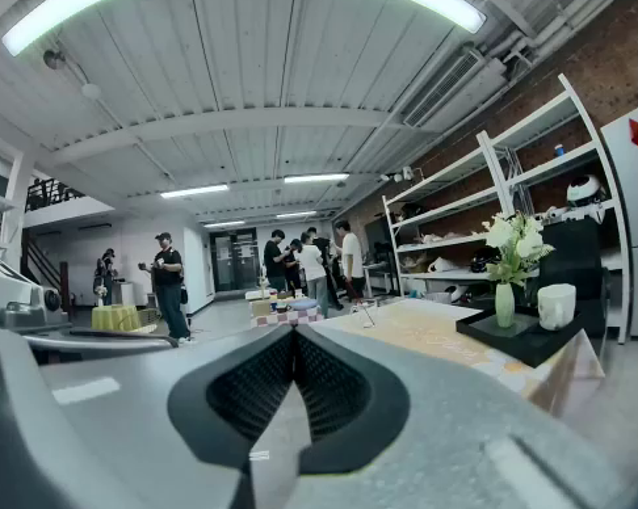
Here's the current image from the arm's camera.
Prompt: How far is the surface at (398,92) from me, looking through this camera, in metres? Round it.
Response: about 1.9 m

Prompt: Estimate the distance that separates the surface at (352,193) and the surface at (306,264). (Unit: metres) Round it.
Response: about 3.3 m

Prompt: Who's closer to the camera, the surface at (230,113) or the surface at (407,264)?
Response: the surface at (230,113)

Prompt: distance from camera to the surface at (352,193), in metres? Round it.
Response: about 5.6 m

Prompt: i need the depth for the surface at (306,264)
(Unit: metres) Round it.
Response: about 3.3 m

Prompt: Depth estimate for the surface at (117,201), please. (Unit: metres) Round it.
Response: about 3.0 m

